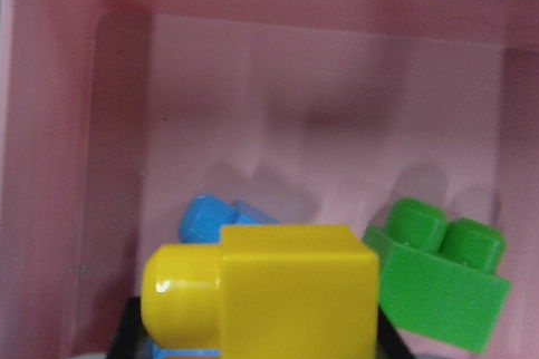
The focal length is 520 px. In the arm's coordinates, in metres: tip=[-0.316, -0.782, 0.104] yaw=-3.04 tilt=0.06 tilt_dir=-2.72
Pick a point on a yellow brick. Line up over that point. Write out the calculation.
Yellow brick: pixel (270, 309)
Where the gripper would land: (257, 317)
Gap right in the image: about -0.001 m
Gap up in the image: about 0.014 m
Image right, in the arm's axes = (cos(yaw), sin(yaw)) = (cos(-3.04), sin(-3.04)) = (-0.995, -0.101)
Image up, in the arm's axes = (-sin(yaw), cos(yaw)) = (0.101, -0.995)
Move = gap right * image right + gap up * image up = -0.001 * (-0.995, -0.101) + 0.014 * (0.101, -0.995) = (0.002, -0.014) m
Target = tip + move = (-0.316, -0.782) + (0.002, -0.014) = (-0.314, -0.796) m
Distance to move = sqrt(0.002^2 + (-0.014)^2) = 0.014 m
Lined up before moving (within 0.02 m)? 0.014 < 0.02, so yes
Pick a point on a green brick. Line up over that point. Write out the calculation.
Green brick: pixel (438, 275)
Where the gripper would land: (257, 317)
Gap right in the image: about 0.091 m
Gap up in the image: about -0.014 m, after correcting for the viewing angle (in raw pixels, the point is above the landing spot)
Image right, in the arm's axes = (cos(yaw), sin(yaw)) = (cos(-3.04), sin(-3.04)) = (-0.995, -0.101)
Image up, in the arm's axes = (-sin(yaw), cos(yaw)) = (0.101, -0.995)
Move = gap right * image right + gap up * image up = 0.091 * (-0.995, -0.101) + (-0.014) * (0.101, -0.995) = (-0.092, 0.005) m
Target = tip + move = (-0.316, -0.782) + (-0.092, 0.005) = (-0.408, -0.777) m
Distance to move = sqrt((-0.092)^2 + 0.005^2) = 0.092 m
Lined up before moving (within 0.02 m)? 0.092 >= 0.02, so no
